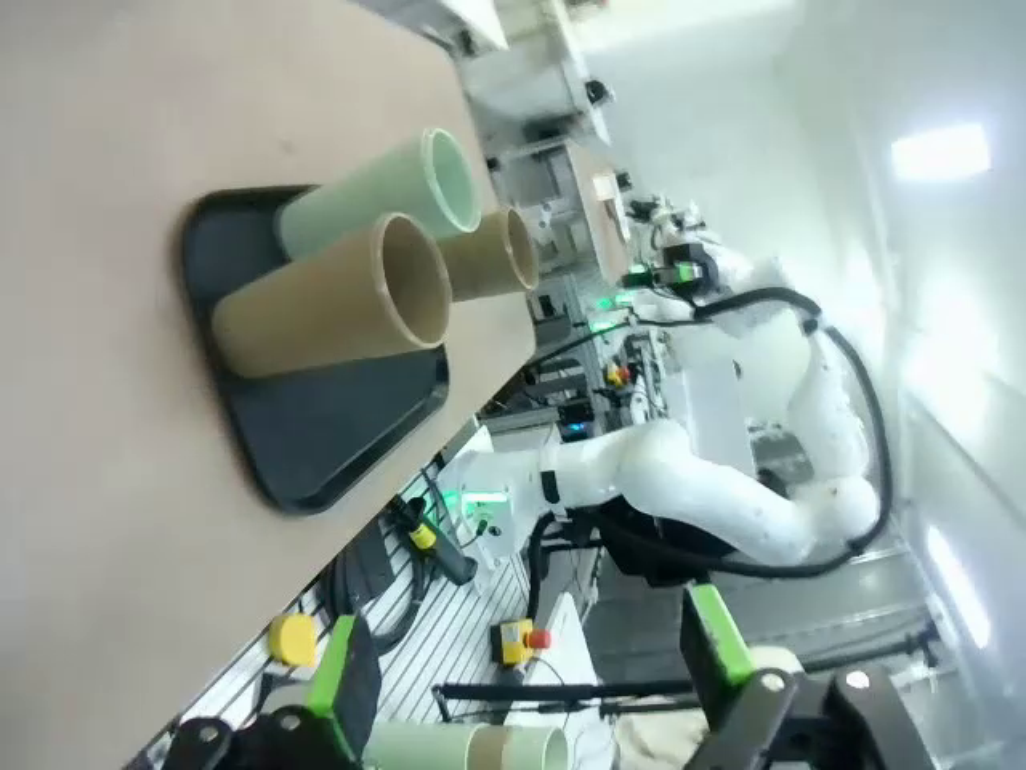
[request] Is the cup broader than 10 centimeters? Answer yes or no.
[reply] No
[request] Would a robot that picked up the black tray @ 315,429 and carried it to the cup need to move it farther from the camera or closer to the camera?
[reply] Closer
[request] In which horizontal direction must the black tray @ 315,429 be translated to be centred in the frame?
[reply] Right
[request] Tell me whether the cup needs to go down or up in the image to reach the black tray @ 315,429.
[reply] Down
